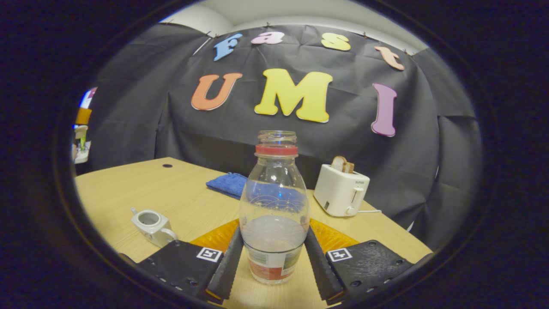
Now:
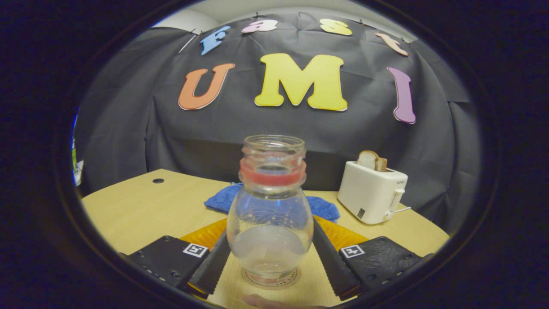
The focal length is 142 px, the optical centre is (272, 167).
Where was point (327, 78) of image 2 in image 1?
[315, 93]
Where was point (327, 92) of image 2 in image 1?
[314, 105]
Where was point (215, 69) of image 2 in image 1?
[226, 76]
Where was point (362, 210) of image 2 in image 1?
[327, 203]
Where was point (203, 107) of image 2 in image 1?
[212, 109]
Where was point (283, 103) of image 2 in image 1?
[276, 112]
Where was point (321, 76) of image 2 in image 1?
[310, 92]
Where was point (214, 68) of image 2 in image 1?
[224, 76]
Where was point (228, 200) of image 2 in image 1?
[225, 183]
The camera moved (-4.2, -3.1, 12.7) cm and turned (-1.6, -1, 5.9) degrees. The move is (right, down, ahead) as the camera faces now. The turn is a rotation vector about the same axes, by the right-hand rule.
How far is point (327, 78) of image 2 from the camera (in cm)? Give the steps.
Match in image 1: (315, 93)
Lens distortion: too large to triangulate
Depth by eye ≈ 44.6 cm
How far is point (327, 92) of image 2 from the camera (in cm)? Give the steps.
Match in image 1: (314, 105)
Lens distortion: too large to triangulate
Depth by eye ≈ 46.3 cm
